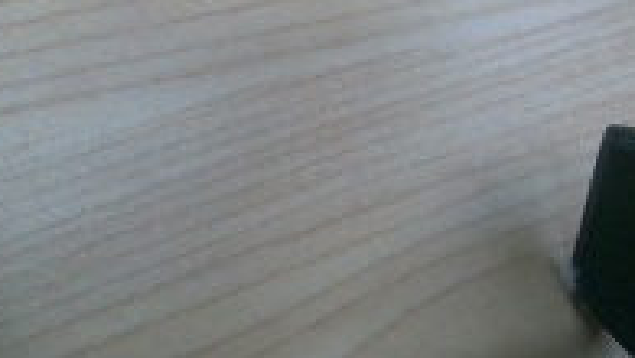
| the surface at <496, 346> depth | 10.5 centimetres. |
| depth at the surface at <148, 336> | 9.6 centimetres. |
| further back: the surface at <623, 278> or the surface at <493, 144> | The surface at <493, 144>. |
| the surface at <473, 148> range from camera | 11.6 centimetres. |
| depth of the surface at <301, 1> | 11.9 centimetres. |
| camera depth of the surface at <314, 346> | 10.0 centimetres. |
| the surface at <493, 144> to the surface at <496, 346> dist | 3.1 centimetres. |
